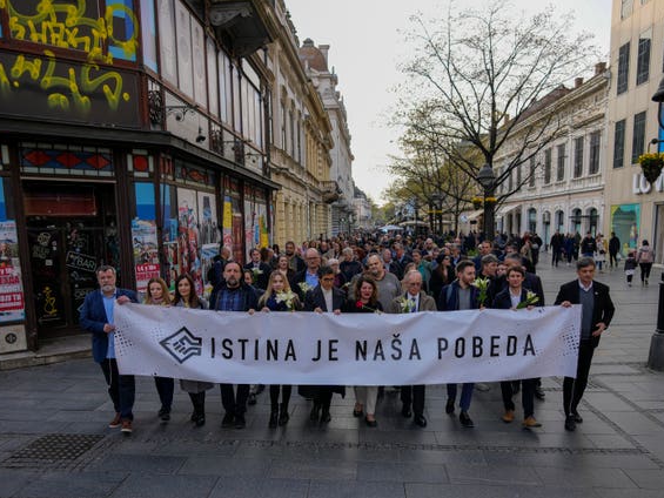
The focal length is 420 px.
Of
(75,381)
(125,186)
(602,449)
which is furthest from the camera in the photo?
(125,186)

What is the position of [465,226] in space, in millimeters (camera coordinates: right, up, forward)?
(20088, 3435, 61358)

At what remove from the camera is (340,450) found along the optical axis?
14.4 feet

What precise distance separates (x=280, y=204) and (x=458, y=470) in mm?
17530

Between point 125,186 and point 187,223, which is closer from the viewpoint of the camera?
point 125,186

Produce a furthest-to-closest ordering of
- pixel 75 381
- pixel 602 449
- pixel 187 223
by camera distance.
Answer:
1. pixel 187 223
2. pixel 75 381
3. pixel 602 449

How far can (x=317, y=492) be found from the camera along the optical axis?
145 inches

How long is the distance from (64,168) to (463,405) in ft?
25.3

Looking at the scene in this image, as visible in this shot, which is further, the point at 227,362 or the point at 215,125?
the point at 215,125

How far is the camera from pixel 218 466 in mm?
4138

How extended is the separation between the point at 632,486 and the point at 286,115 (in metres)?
21.3

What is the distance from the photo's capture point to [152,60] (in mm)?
8656

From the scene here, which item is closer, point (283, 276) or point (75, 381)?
point (283, 276)

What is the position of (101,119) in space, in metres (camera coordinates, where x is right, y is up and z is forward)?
(-4.25, 2.41, 7.86)

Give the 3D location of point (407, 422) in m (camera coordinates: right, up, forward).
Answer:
(0.92, -2.11, 5.01)

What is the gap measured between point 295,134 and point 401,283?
66.0ft

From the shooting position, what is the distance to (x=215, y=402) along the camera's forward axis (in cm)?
575

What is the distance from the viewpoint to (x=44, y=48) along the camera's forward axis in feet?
24.0

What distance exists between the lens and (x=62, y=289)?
8489 millimetres

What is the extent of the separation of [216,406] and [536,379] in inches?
167

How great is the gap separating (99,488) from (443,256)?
735 cm

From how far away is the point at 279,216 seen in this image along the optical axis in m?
20.4

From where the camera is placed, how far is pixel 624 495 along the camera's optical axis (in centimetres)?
351
